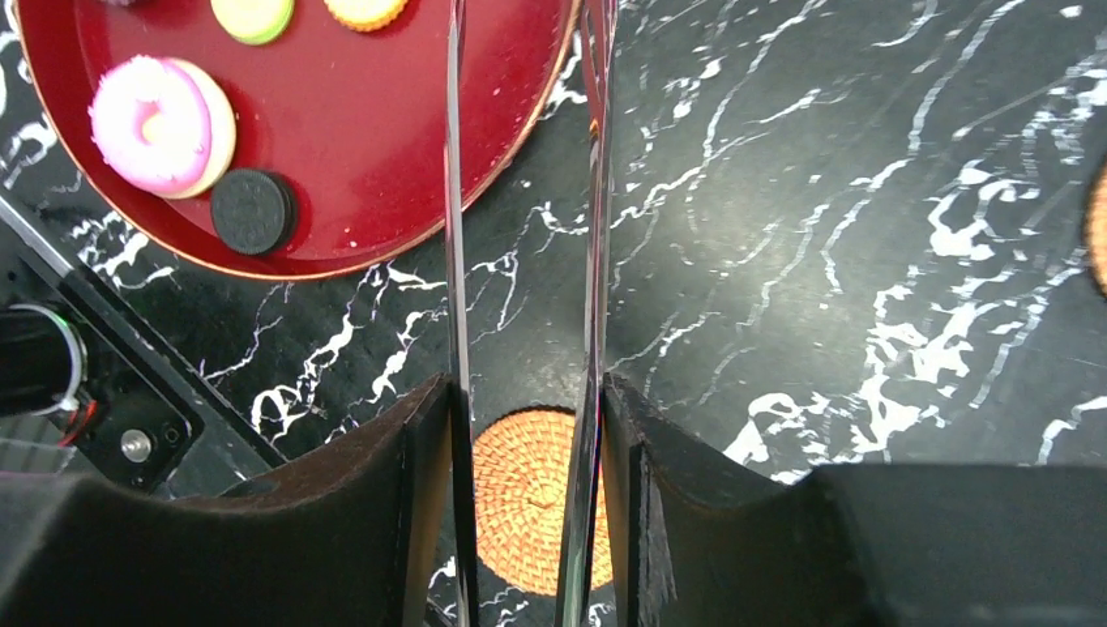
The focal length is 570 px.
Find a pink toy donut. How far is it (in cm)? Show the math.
Pixel: (163, 116)
Endpoints: (141, 188), (186, 62)
Size in the image = sqrt((186 - 141)**2 + (188 - 62)**2) = 134 px
True size ~ 6.8 cm
Distance = focal length * true size / size in the image = 570 * 6.8 / 134 = 28.9 cm
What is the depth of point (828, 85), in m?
0.253
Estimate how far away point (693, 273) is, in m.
0.272
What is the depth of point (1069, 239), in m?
0.242
